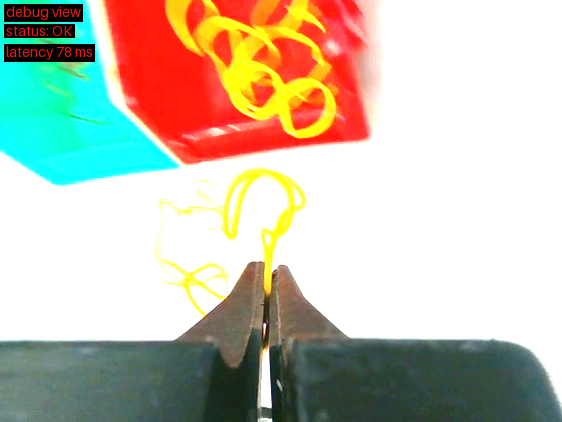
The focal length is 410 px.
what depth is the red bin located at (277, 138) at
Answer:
Around 0.230 metres
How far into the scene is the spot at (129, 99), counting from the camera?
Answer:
Around 0.214 metres
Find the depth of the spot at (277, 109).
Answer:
Around 0.220 metres
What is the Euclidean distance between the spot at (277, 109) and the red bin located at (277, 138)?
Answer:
Around 0.017 metres
